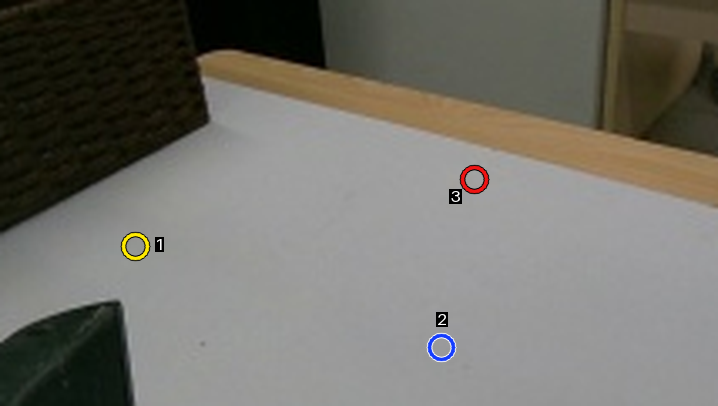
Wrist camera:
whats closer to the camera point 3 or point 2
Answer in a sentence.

That would be point 2.

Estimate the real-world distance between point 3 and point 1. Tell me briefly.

Around 8.3 inches.

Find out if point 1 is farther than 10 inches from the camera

Yep.

